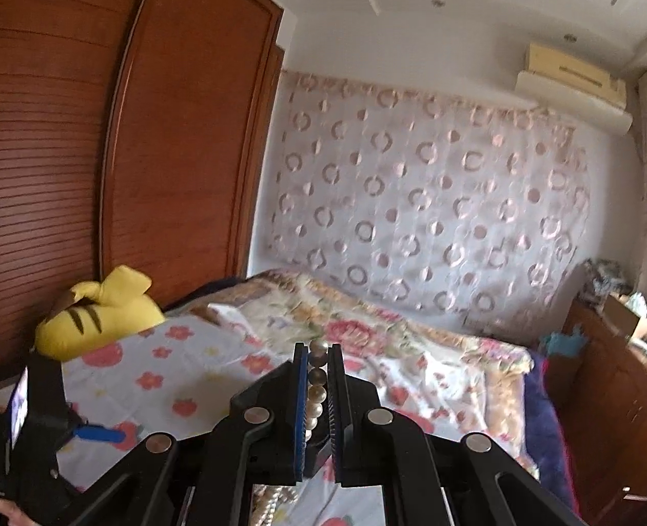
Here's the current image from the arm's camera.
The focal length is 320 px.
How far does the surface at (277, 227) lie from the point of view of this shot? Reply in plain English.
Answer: Seen from the camera, the surface at (277, 227) lies at a depth of 2.49 m.
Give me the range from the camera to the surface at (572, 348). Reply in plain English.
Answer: In this image, the depth of the surface at (572, 348) is roughly 1.36 m.
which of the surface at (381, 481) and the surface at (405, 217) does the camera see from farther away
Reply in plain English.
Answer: Of the surface at (381, 481) and the surface at (405, 217), the one with the larger depth is the surface at (405, 217).
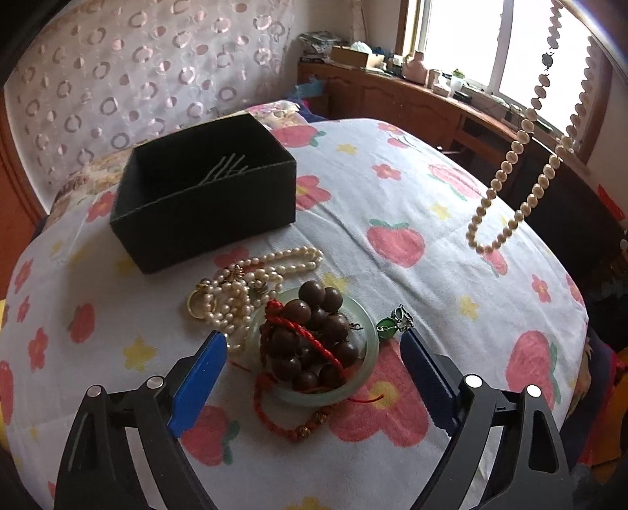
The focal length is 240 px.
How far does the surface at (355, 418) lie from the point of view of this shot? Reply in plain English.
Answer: Seen from the camera, the surface at (355, 418) lies at a depth of 0.11 m.
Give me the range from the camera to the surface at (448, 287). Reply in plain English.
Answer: In this image, the depth of the surface at (448, 287) is roughly 0.16 m.
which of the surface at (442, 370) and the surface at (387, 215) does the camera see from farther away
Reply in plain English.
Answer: Of the surface at (442, 370) and the surface at (387, 215), the one with the larger depth is the surface at (387, 215).
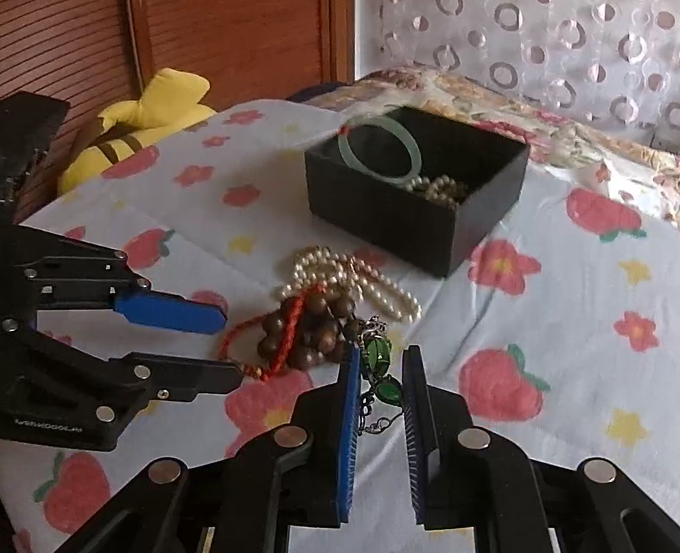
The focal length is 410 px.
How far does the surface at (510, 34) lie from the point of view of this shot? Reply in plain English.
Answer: Seen from the camera, the surface at (510, 34) lies at a depth of 1.66 m.
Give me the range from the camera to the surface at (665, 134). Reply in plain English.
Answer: In this image, the depth of the surface at (665, 134) is roughly 1.43 m.
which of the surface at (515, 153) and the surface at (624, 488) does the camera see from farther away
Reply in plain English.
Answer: Of the surface at (515, 153) and the surface at (624, 488), the one with the larger depth is the surface at (515, 153).
